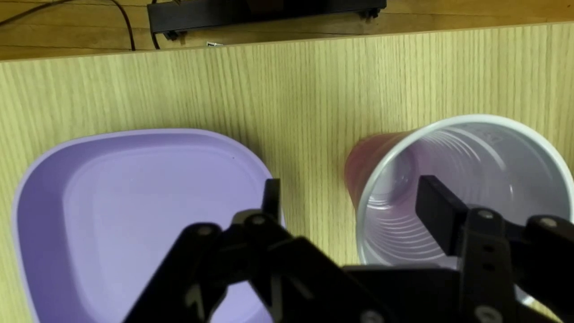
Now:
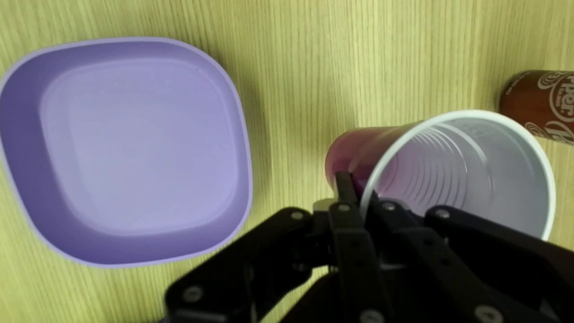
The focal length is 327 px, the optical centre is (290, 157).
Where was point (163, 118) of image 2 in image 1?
[193, 208]
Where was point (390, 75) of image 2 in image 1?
hidden
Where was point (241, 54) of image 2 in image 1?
[281, 141]
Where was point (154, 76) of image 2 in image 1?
[187, 164]
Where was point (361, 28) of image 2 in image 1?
[415, 116]
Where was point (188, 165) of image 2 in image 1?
hidden
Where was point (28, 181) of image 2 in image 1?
[42, 276]
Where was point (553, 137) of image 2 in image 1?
out of view
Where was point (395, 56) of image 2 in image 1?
hidden
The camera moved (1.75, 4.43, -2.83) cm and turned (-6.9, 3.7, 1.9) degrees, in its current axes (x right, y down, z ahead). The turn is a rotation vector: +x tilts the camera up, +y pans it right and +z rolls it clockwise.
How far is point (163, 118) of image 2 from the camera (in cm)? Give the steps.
In image 1: (193, 208)
Lens distortion: small
Without the rotation = (193, 208) rotated by (6.9, -3.7, -1.9) degrees = (172, 172)
Disparity in y = 172 - 118 = 54 px
Pixels from centre = 172 - 157 = 15 px
Depth = (focal length · move down - pixels from centre · move ahead) / disparity = (327 · 4.43 - 15 · (-2.83)) / 54 = (1448.61 - (-42.45)) / 54 = 1491.06 / 54 = 27.6 cm
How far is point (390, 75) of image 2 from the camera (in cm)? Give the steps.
In image 1: hidden, so can't triangulate
Depth by eye ≈ 29.0 cm
